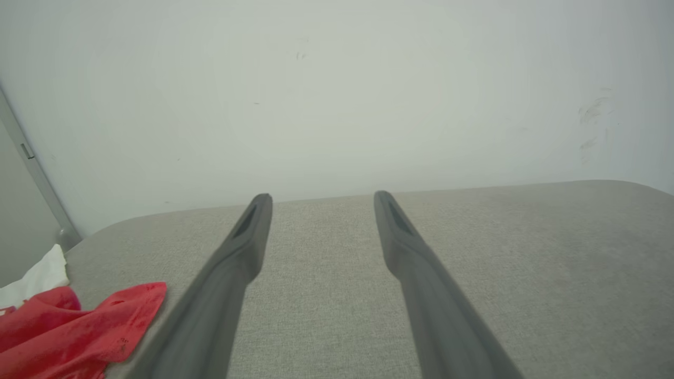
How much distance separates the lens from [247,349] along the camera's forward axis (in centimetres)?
22.1

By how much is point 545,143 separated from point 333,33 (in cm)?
60.7

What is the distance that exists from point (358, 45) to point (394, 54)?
7.9 cm

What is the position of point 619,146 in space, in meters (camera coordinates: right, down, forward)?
(0.796, -0.098, 0.677)

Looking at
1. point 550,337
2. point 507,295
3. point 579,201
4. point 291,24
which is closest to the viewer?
point 550,337

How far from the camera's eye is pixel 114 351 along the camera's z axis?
0.205 meters

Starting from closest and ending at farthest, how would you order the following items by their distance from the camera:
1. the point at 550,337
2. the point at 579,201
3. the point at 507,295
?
1. the point at 550,337
2. the point at 507,295
3. the point at 579,201

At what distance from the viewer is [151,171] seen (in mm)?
620

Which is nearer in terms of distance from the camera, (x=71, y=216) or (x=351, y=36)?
(x=351, y=36)

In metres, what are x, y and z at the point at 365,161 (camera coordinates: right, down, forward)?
(0.075, -0.049, 0.642)

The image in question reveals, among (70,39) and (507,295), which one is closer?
(507,295)

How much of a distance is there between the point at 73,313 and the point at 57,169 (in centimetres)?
63.2

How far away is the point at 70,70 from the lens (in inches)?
20.28

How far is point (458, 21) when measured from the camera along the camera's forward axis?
53.5 cm

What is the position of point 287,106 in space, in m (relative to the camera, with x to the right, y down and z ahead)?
(-0.109, -0.170, 0.577)

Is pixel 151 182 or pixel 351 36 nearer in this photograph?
pixel 351 36

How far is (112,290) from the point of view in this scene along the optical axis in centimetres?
29.0

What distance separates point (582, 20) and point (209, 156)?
91.9 cm

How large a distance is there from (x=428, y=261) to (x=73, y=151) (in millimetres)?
839

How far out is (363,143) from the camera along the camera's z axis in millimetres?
623

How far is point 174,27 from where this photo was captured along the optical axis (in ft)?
1.646

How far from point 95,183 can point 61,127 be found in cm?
14.8

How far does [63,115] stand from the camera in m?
0.550
